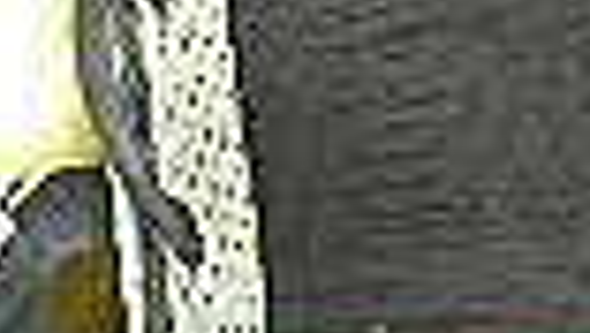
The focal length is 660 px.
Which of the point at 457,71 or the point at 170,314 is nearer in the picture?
the point at 170,314

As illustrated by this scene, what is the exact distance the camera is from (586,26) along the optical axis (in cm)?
42.0

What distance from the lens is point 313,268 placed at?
42.9cm

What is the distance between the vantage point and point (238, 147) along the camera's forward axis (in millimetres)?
430

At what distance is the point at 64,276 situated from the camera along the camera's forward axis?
335mm

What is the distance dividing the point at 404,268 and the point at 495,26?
15.4cm

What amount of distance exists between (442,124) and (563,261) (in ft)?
0.33

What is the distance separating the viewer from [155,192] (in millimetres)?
261

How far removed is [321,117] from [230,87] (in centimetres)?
6.2

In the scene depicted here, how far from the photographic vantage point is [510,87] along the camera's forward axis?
42.2 cm

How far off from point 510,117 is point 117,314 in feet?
0.84

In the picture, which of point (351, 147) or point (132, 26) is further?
point (351, 147)

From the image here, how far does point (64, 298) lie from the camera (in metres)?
0.34

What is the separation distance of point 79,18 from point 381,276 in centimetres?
25.4

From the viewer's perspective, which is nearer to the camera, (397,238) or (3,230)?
(3,230)

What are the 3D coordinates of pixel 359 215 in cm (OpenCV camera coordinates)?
(3.8, 3.1, 42.8)

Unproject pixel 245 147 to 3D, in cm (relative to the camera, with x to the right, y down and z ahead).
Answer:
(-3.4, -1.3, 44.8)

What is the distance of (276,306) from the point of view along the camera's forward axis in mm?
430

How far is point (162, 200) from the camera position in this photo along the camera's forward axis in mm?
266

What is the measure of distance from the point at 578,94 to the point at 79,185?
286 mm

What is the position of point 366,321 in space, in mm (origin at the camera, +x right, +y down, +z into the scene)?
(42, 94, 418)
